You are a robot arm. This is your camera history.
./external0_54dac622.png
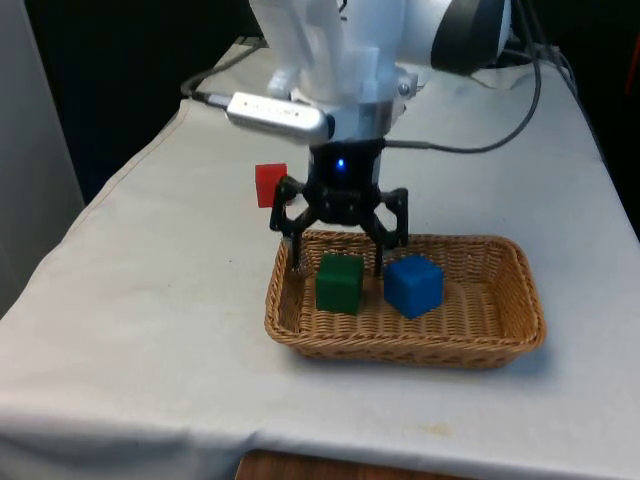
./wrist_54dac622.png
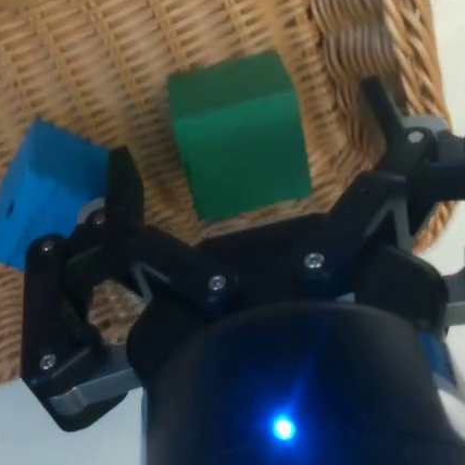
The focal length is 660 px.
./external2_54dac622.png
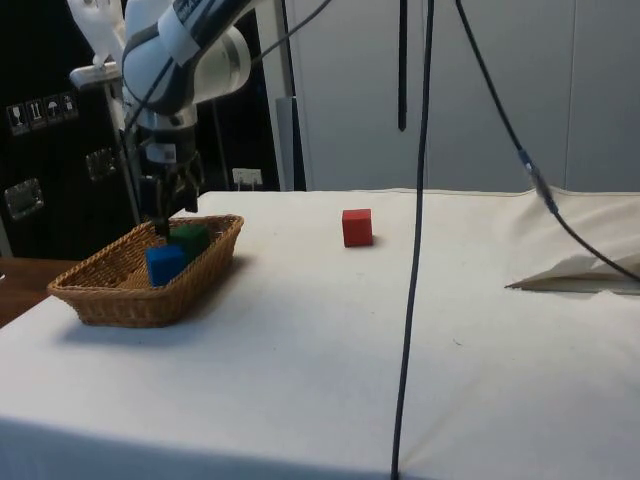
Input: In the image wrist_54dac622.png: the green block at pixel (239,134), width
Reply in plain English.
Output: The green block at pixel (239,134) is roughly 4.9 centimeters across.
